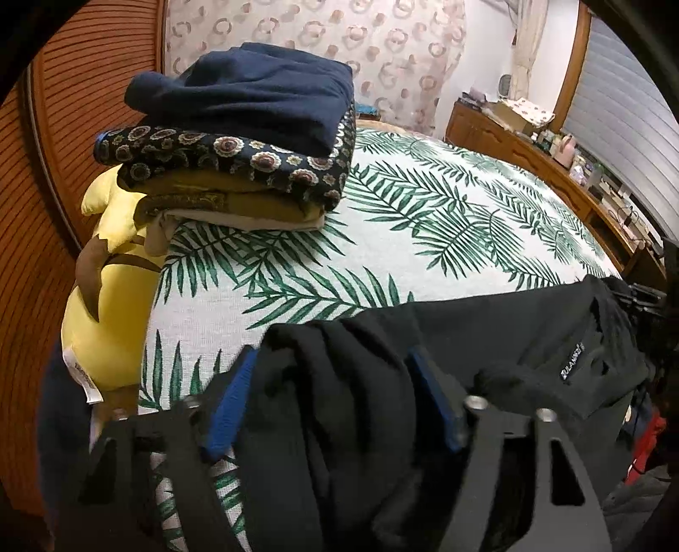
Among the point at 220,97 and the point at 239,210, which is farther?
the point at 239,210

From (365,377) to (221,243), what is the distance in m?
0.126

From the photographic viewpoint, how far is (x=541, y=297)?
0.168 metres

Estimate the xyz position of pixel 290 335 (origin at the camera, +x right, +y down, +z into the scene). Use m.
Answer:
(-0.019, 0.022, 0.115)

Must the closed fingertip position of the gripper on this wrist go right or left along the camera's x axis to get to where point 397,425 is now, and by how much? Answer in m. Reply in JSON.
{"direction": "right", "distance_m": 0.026}

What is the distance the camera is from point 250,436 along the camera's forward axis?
9.0cm

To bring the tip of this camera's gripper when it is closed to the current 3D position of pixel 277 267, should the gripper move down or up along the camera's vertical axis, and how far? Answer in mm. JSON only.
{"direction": "up", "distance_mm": 46}

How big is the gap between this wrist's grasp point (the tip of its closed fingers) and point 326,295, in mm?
35

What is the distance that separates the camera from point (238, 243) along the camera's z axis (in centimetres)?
16.7

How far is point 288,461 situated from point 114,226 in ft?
1.027

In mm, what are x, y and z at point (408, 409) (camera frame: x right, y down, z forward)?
(30, 50, 93)

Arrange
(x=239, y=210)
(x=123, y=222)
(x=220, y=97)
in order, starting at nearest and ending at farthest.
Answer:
(x=220, y=97), (x=239, y=210), (x=123, y=222)

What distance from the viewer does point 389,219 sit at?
0.680 feet

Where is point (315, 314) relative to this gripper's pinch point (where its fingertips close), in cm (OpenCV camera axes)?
(-0.9, -1.9, 1.1)

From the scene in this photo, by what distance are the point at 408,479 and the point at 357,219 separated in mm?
176

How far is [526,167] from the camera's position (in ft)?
3.840

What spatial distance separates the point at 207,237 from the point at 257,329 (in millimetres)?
82

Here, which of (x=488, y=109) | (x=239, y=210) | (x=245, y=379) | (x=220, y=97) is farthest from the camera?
(x=488, y=109)

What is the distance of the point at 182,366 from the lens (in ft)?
0.357

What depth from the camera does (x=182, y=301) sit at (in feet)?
0.430

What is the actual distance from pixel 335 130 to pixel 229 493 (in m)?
0.199

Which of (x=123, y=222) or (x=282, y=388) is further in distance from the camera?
(x=123, y=222)

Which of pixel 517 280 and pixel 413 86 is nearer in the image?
pixel 517 280

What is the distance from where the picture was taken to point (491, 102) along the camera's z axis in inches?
52.88

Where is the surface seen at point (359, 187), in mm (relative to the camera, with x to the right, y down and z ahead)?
(25, -91, 233)

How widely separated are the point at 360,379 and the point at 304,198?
0.344 feet

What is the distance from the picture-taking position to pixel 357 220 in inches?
7.84
